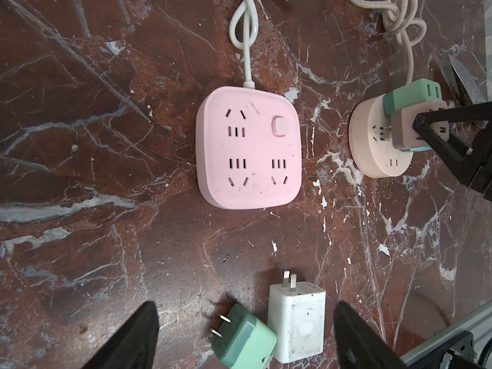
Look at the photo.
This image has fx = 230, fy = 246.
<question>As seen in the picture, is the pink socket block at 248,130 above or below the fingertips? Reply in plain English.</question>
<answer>The pink socket block at 248,130 appears above the fingertips in the picture.</answer>
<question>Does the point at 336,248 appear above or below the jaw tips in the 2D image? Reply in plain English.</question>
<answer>The point at 336,248 appears above the jaw tips in the 2D image.</answer>
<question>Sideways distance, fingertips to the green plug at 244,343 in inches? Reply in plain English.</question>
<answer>0.1 inches left or so.</answer>
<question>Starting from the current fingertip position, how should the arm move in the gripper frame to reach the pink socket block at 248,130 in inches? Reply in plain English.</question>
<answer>Move 0.1 inches right, 1.4 inches up and 5.5 inches forward.</answer>
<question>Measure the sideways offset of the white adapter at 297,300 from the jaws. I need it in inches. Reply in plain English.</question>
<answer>Probably 1.9 inches right.</answer>
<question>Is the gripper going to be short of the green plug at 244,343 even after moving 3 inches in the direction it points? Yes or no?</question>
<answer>no</answer>
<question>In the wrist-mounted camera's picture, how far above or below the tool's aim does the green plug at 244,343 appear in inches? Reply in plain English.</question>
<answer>You need 4.5 inches down.</answer>
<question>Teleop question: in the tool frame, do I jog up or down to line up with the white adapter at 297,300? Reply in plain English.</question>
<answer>In the gripper's frame, the vertical direction toward the white adapter at 297,300 is down.</answer>
